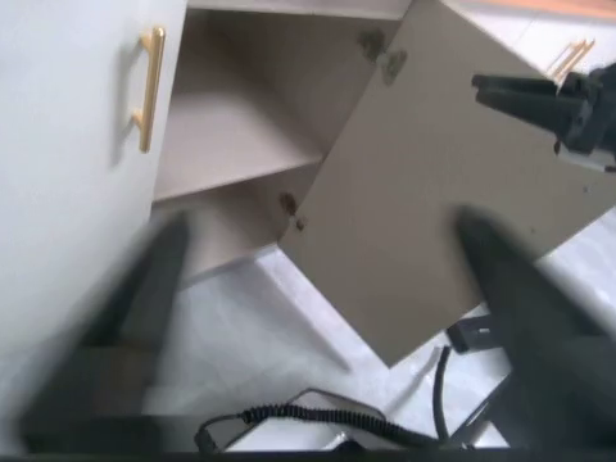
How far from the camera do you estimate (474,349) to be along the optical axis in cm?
121.5

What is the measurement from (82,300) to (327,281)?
504 millimetres

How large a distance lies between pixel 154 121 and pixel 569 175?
55.1 cm

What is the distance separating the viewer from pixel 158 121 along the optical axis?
0.48m

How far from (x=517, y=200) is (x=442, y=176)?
12.0cm

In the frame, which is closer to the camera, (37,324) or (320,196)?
(37,324)

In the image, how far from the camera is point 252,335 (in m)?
0.99

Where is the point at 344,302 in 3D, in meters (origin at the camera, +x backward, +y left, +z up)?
(-0.957, -0.082, -0.162)

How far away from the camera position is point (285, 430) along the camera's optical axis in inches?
26.75

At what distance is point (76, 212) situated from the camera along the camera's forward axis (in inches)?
20.01

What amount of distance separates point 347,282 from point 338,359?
239 mm

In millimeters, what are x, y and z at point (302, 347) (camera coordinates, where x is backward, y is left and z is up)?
(-1028, 16, -285)

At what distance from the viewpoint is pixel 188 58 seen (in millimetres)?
880

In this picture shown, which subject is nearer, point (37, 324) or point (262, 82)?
point (37, 324)

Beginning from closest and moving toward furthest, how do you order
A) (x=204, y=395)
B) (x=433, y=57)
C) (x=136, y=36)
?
(x=136, y=36)
(x=433, y=57)
(x=204, y=395)

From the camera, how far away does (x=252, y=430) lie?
2.124 feet

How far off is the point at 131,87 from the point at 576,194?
58.7 cm

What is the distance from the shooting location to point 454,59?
2.024ft

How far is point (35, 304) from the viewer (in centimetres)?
60.4

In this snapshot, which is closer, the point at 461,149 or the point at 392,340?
the point at 461,149

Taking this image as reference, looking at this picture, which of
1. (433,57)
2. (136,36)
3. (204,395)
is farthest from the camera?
(204,395)

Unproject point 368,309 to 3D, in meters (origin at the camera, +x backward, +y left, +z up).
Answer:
(-0.923, -0.132, -0.172)

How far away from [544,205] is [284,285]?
2.194 feet
